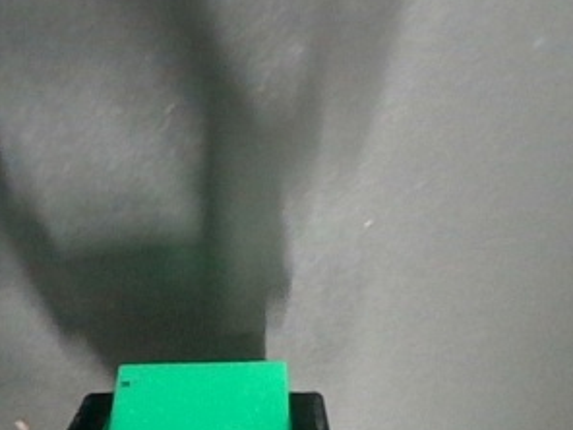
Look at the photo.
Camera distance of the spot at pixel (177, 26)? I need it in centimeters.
12.1 centimeters
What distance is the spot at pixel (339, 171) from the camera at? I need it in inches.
5.8 inches
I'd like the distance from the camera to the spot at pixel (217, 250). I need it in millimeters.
156 millimeters
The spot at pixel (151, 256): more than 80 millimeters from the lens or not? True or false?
True
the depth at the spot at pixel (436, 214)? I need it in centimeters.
15.9 centimeters
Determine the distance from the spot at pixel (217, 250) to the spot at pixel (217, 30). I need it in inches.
2.0 inches
